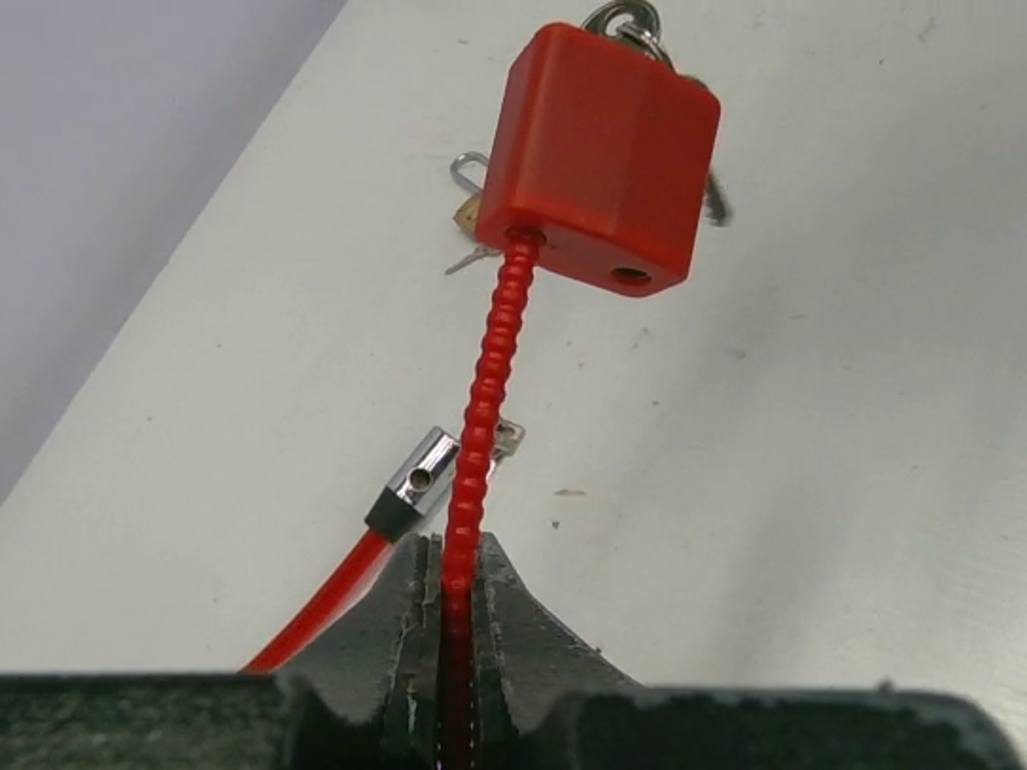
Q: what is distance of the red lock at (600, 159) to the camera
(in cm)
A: I'd estimate 11.0 centimetres.
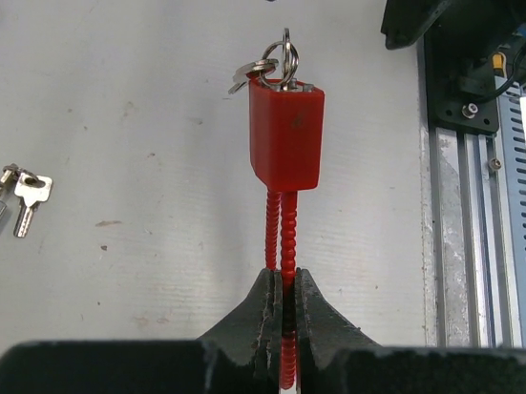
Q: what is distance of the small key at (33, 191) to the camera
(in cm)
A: I'd estimate 23.5 centimetres.
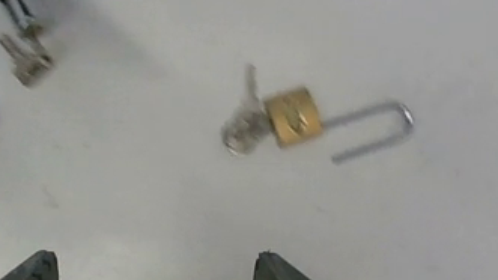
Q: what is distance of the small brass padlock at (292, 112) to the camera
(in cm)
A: I'd estimate 33.5 centimetres.
